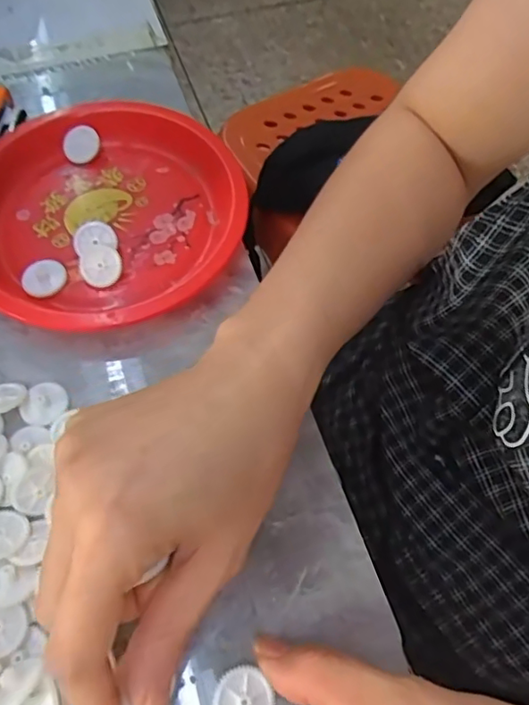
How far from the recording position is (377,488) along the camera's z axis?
39.6 centimetres

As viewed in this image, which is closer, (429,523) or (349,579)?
(349,579)

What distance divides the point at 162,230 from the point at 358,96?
0.594 metres

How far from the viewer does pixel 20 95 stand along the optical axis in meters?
0.373

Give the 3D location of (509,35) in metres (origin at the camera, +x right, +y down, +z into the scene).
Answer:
(0.118, -0.153, 0.272)

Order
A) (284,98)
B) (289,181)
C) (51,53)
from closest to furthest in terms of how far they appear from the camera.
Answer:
(51,53) < (289,181) < (284,98)

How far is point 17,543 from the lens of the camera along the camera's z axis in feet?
0.770

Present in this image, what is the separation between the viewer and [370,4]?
176.5 centimetres

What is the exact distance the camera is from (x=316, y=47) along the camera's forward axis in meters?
1.655

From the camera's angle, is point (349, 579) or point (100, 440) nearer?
point (100, 440)

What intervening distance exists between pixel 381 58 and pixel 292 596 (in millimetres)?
1745

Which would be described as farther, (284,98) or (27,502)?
(284,98)

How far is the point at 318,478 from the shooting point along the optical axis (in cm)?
26.0

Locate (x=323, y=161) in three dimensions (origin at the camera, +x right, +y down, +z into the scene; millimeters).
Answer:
(66, -213, 633)

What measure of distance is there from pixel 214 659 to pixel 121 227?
21.8cm

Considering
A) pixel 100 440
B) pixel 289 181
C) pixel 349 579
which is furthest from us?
pixel 289 181

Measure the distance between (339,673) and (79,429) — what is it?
0.122 metres

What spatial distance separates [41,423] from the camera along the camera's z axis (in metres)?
0.267

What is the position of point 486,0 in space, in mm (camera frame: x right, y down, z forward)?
(110, -175, 280)

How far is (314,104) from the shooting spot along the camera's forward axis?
0.782m

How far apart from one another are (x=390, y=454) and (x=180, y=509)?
193 mm

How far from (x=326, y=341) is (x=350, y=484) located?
0.190 meters

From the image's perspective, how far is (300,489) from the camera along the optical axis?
0.257 meters
